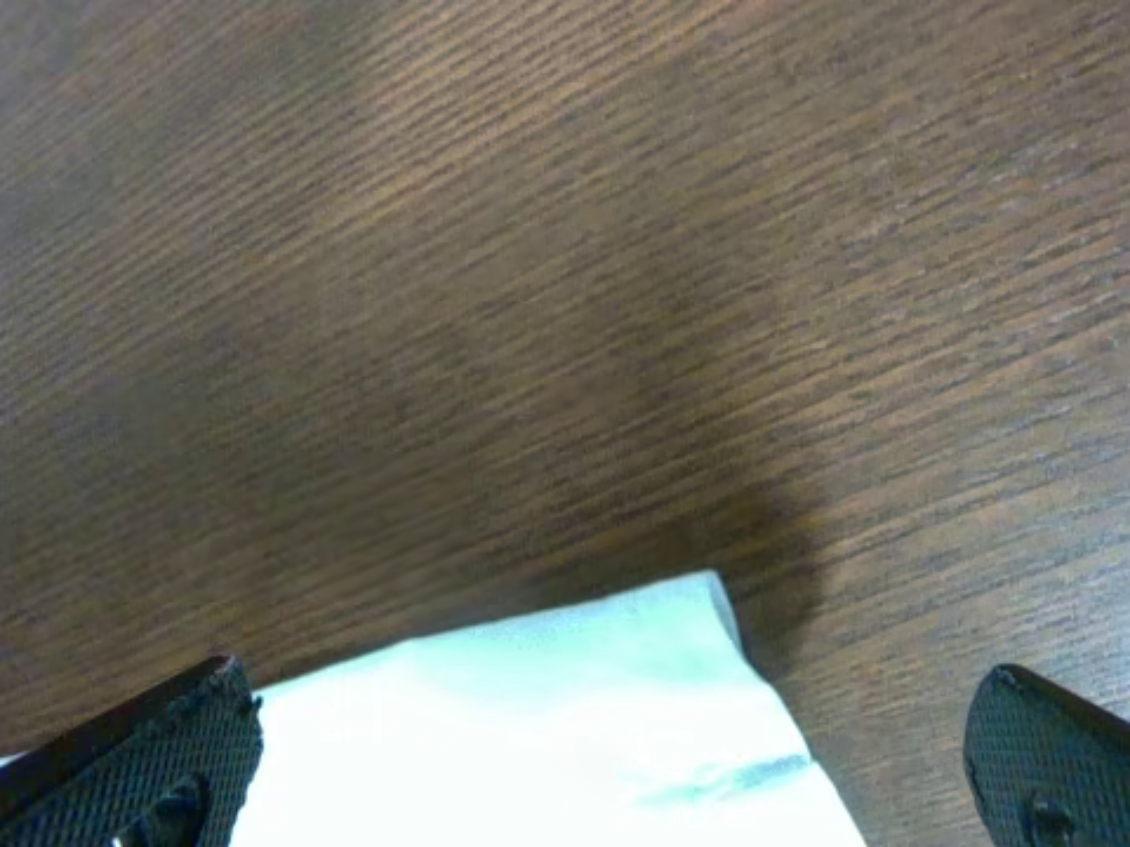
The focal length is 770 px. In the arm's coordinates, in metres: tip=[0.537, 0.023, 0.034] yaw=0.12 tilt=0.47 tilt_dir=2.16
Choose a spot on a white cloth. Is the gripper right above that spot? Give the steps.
White cloth: pixel (580, 725)
Going straight down, the gripper lands at: (665, 616)
Error right in the picture: about -0.016 m
Error up in the picture: about -0.021 m
Picture right, in the arm's axes = (cos(yaw), sin(yaw)) = (cos(0.12), sin(0.12)) = (0.993, 0.120)
Picture up, in the arm's axes = (-sin(yaw), cos(yaw)) = (-0.120, 0.993)
Move = error right * picture right + error up * picture up = -0.016 * (0.993, 0.120) + (-0.021) * (-0.120, 0.993) = (-0.013, -0.023) m
Target = tip + move = (0.537, 0.023) + (-0.013, -0.023) = (0.524, 0.000) m
Length of the move = sqrt((-0.013)^2 + (-0.023)^2) = 0.026 m
Lined up (within 0.02 m)? 0.026 >= 0.02, so no
